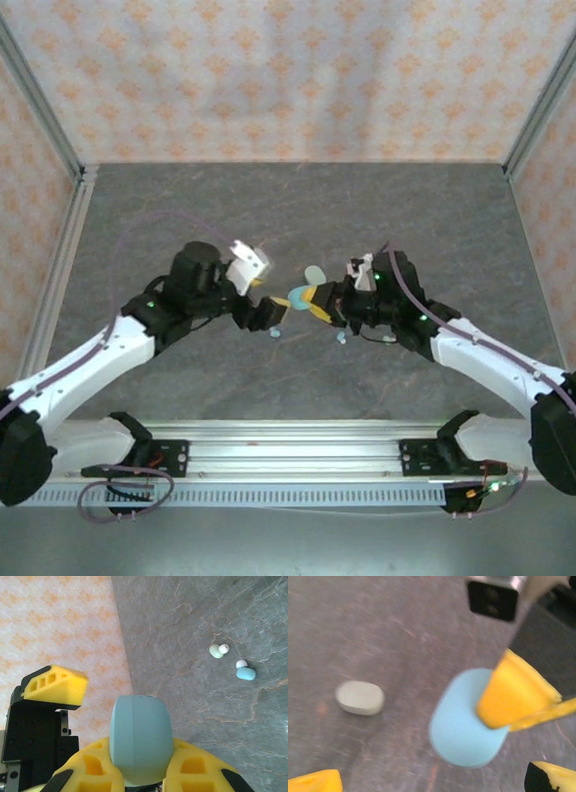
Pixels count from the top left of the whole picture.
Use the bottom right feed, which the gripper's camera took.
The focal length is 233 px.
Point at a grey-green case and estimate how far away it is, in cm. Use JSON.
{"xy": [360, 698], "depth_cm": 29.8}
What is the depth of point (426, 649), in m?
0.396
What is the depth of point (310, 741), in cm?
28.3
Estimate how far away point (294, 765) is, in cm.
26.5
